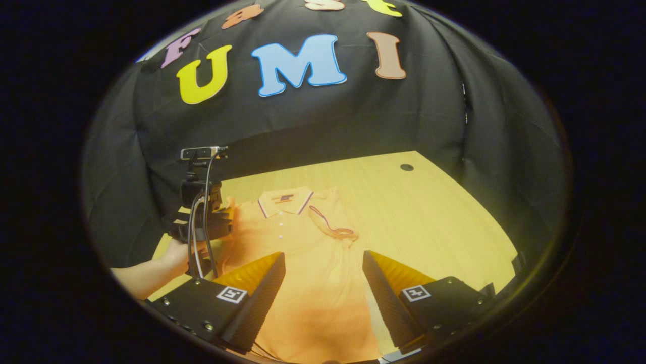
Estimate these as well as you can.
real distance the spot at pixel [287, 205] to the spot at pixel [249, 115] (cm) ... 44.2
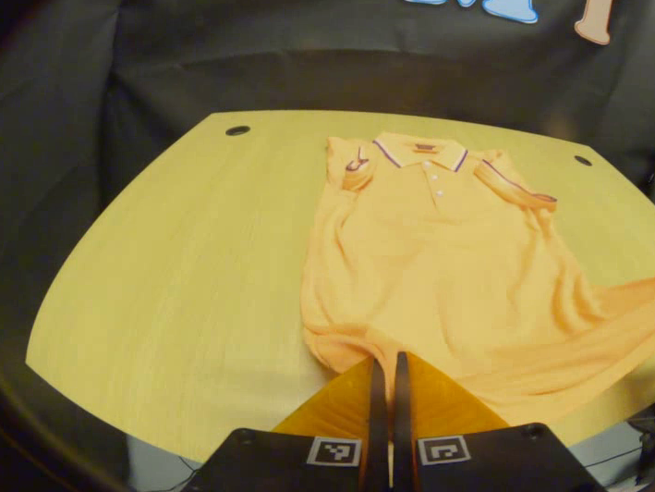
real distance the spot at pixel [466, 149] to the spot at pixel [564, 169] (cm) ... 24.6
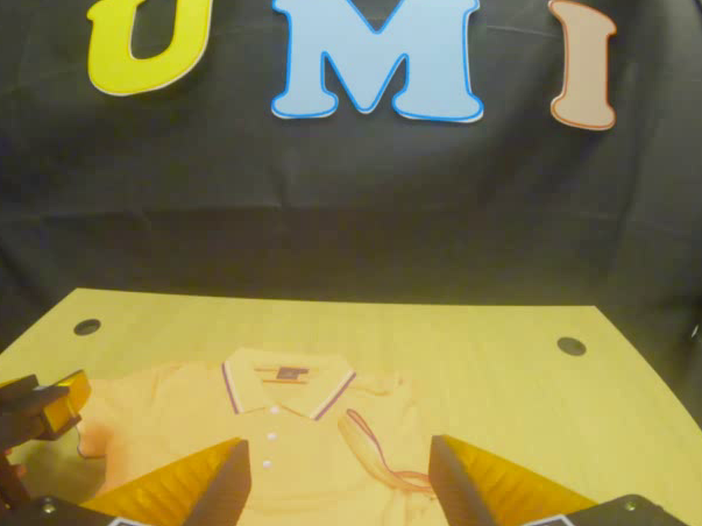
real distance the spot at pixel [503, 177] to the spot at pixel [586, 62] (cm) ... 32.3
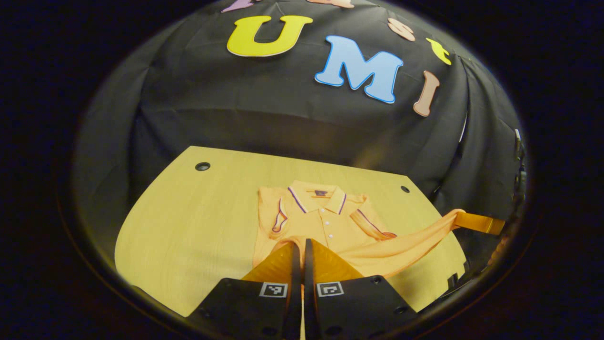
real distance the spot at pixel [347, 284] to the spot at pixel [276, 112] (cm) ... 63.8
